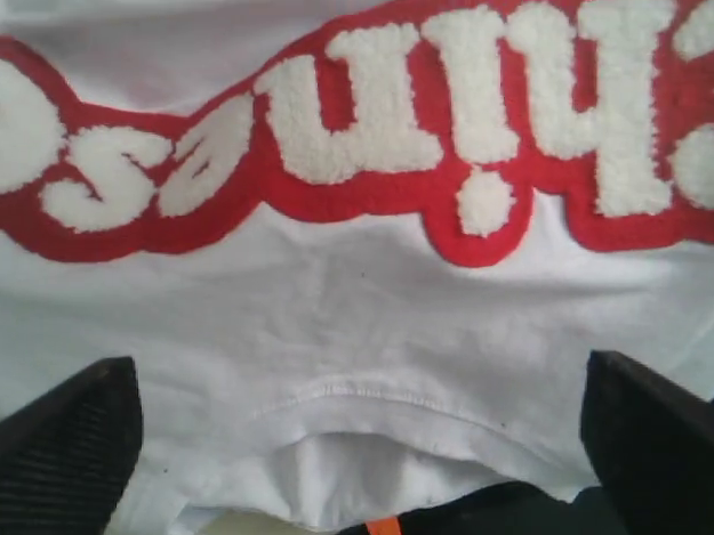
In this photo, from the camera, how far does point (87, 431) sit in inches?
3.91

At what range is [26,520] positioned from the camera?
0.083m

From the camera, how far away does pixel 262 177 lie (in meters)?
0.158

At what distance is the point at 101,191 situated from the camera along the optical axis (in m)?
0.172

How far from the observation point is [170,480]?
0.235m

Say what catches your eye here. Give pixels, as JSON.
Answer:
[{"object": "orange tag", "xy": [384, 531]}]

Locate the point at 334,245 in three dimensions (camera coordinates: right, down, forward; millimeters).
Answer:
(-7, -6, 165)

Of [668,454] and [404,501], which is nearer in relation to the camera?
[668,454]

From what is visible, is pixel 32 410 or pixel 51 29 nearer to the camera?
pixel 32 410

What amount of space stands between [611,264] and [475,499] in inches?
5.30

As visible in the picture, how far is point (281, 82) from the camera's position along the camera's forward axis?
0.160 metres

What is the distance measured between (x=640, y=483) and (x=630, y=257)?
0.096 metres

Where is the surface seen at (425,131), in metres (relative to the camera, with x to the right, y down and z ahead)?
(0.020, -0.039, 0.159)

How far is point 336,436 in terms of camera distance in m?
0.232

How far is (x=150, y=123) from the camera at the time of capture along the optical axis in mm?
183

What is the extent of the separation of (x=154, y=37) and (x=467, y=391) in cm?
15.9

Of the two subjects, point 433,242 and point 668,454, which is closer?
point 668,454

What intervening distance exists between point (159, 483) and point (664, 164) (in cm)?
22.1
